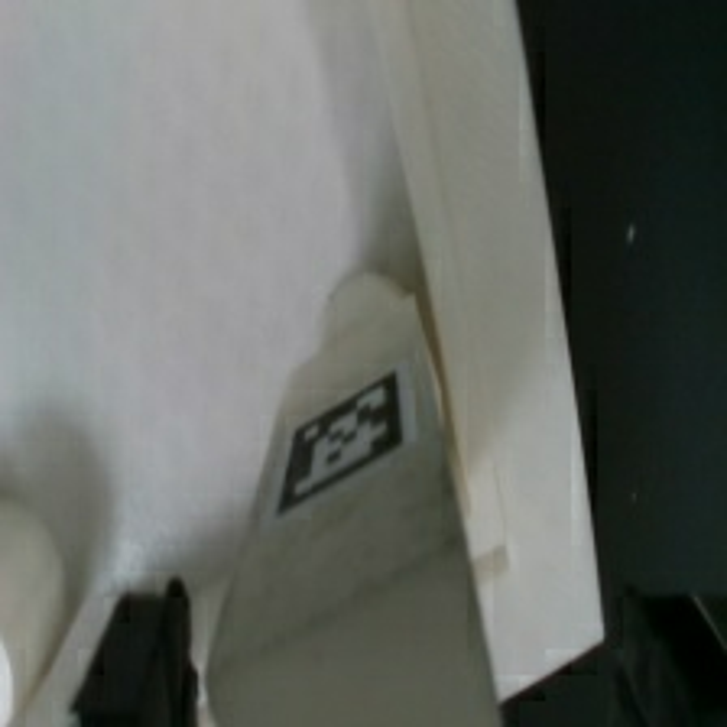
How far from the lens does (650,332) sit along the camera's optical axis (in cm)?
14.6

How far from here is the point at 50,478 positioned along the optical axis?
0.494 ft

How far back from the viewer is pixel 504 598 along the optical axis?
0.417 feet

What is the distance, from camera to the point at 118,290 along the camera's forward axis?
14.2 cm

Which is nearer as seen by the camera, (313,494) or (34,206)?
(313,494)

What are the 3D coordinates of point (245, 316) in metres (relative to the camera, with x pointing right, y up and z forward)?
(-0.035, 0.007, 0.143)

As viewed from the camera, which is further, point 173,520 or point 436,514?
point 173,520

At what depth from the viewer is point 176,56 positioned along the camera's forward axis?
0.434ft

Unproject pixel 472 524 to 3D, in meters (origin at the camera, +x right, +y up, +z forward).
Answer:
(0.025, -0.023, 0.124)

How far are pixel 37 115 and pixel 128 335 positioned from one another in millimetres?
39

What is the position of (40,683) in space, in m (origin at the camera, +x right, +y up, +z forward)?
(-0.095, -0.053, 0.148)

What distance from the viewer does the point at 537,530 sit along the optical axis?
0.125m

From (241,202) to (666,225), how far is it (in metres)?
0.116

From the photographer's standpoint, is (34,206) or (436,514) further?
(34,206)

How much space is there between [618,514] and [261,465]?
10.7cm

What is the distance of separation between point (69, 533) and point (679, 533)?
184 millimetres

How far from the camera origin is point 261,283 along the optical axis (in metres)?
0.142

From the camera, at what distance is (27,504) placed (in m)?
0.152

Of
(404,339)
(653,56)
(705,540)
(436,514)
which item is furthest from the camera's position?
(705,540)

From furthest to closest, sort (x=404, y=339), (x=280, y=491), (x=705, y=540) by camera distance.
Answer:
(x=705, y=540)
(x=404, y=339)
(x=280, y=491)

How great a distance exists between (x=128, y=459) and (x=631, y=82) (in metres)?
0.151

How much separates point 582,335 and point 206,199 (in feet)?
0.350

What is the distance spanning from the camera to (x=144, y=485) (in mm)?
151
